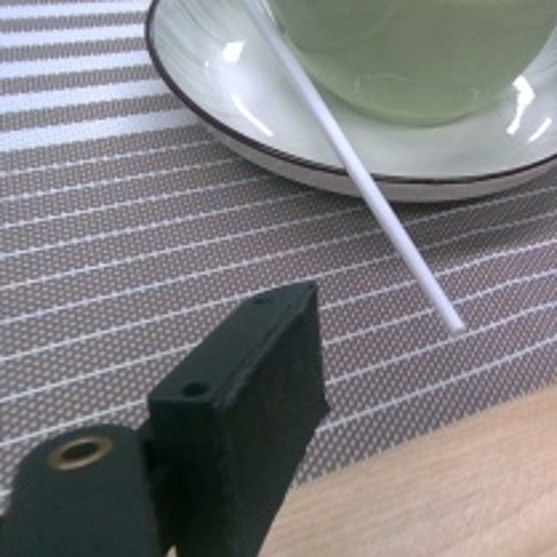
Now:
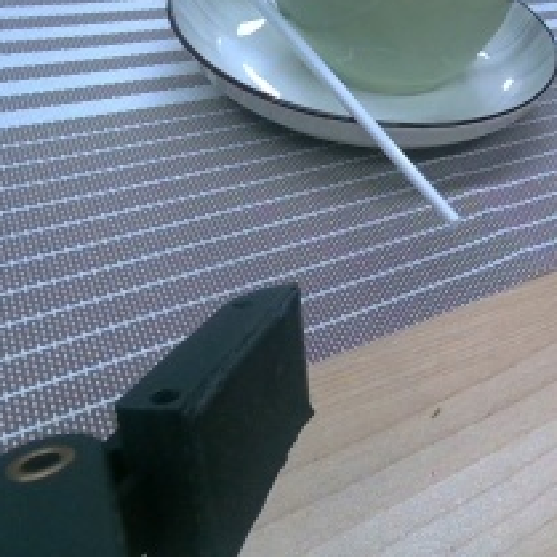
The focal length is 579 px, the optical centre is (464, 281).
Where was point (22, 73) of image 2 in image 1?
out of view
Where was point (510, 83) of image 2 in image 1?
[551, 115]
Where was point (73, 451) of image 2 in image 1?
on the gripper
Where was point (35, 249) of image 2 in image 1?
out of view
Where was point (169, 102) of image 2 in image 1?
[148, 128]
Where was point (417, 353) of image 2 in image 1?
[402, 485]
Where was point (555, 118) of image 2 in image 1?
out of view
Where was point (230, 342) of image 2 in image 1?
on the gripper
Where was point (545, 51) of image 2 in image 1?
out of view
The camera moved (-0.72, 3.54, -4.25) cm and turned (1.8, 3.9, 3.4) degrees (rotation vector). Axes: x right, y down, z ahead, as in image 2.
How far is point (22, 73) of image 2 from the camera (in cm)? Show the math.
Same point in image 1: out of view, so can't triangulate
Depth by eye ≈ 24.9 cm
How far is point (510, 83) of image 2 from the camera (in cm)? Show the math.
Same point in image 1: (551, 115)
Lens distortion: small
Without the rotation = (551, 115) rotated by (-1.8, -3.9, -3.4) degrees = (501, 132)
Parallax in y = 132 − 83 = 49 px
Pixels from centre = 132 − 281 = -149 px
Depth = (focal length × move down − pixels from centre × move ahead) / parallax = (579 × 3.54 − (-149) × (-4.25)) / 49 = (2049.66 − 633.25) / 49 = 1416.41 / 49 = 28.9 cm
